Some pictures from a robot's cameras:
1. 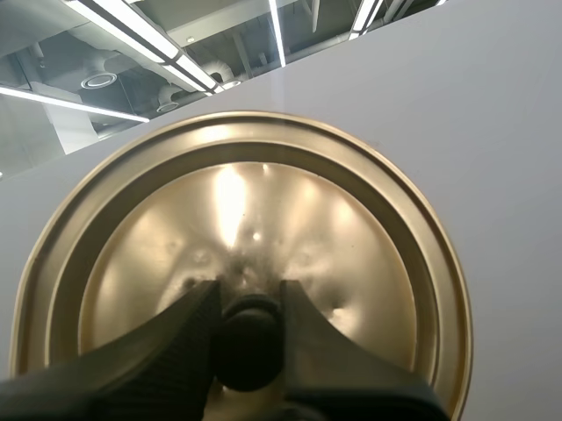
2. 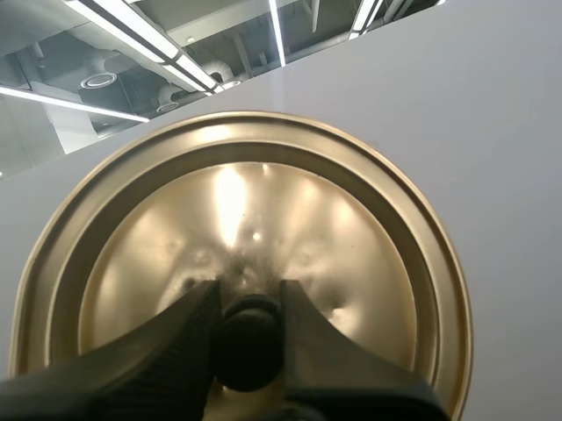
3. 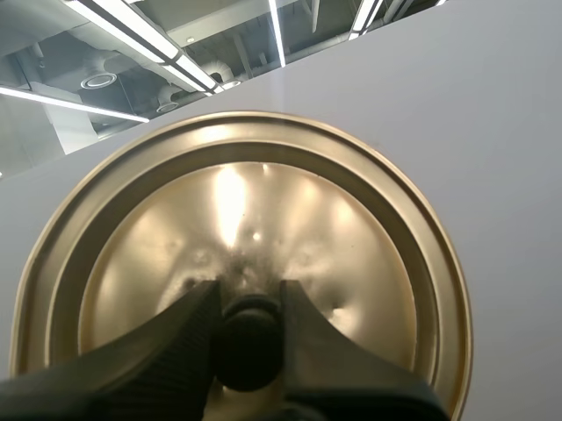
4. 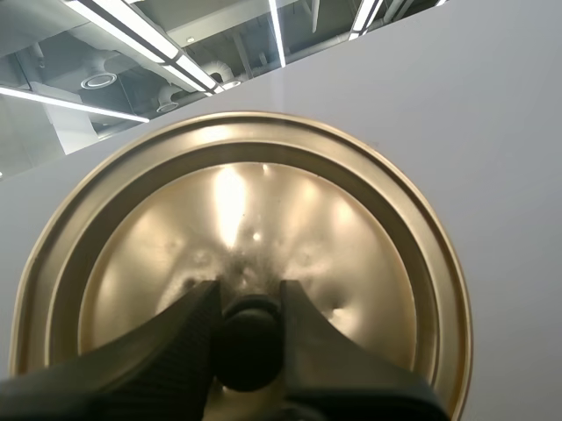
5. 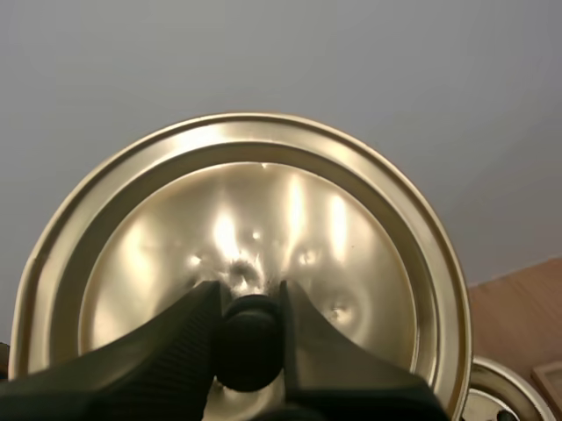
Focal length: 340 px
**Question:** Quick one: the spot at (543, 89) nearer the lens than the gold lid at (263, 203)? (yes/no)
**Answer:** No

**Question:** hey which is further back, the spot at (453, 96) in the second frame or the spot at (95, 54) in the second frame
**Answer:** spot at (95, 54) in the second frame

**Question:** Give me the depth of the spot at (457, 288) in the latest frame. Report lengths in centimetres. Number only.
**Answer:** 13.3

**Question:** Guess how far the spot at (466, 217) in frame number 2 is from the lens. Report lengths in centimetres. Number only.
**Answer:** 32.8

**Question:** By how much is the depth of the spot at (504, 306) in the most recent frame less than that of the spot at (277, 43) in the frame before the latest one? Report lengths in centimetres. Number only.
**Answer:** 142.0

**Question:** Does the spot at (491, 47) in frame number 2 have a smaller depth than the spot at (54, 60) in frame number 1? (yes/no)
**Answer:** Yes

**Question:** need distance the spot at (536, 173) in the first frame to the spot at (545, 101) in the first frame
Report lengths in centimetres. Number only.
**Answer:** 7.6

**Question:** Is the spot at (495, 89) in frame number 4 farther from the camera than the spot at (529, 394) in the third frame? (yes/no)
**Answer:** Yes

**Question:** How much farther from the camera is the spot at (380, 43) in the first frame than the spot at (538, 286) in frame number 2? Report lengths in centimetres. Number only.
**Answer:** 6.1

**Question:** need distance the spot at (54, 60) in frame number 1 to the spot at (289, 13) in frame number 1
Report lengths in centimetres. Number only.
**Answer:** 128.7

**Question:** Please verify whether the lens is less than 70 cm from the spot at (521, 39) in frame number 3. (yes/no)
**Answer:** Yes

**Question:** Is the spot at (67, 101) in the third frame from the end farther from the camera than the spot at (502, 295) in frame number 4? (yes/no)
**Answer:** Yes

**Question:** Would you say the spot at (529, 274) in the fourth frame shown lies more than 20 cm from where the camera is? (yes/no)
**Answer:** Yes

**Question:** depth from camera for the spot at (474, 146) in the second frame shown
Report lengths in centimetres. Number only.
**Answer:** 33.8

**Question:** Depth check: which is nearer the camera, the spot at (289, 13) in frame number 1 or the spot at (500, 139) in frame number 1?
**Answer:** spot at (500, 139) in frame number 1

